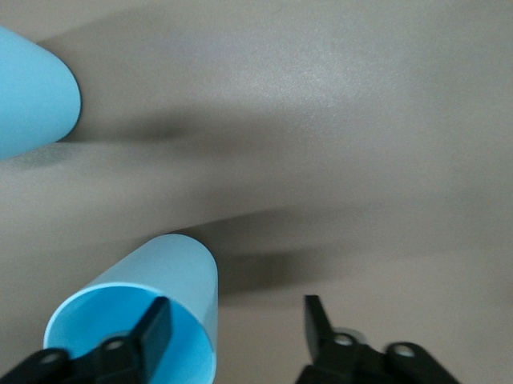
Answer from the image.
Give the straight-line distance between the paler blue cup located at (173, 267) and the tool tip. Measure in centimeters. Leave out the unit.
4.0
